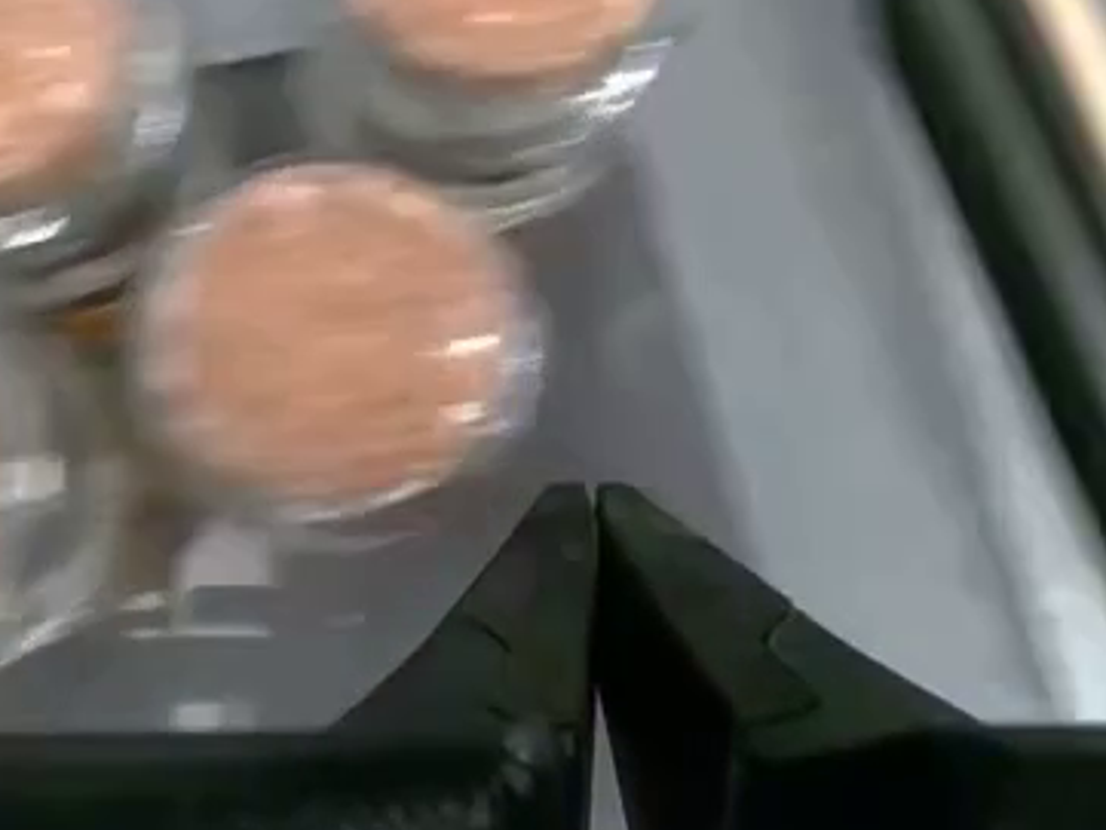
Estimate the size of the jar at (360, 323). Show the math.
Actual size ~ 3.6 cm
Edges: (148, 422), (509, 255)
Apparent size = sqrt((509 - 148)**2 + (422 - 255)**2) = 398 px
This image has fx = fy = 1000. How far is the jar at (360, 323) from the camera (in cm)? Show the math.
Depth = focal length * actual size / apparent size = 1000 * 3.6 / 398 = 9.0 cm
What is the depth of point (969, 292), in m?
0.17
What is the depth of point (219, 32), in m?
0.16
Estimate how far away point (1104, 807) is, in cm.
3.6
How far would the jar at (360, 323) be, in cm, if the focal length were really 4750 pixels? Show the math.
Depth = focal length * actual size / apparent size = 4750 * 3.6 / 398 = 43.0 cm
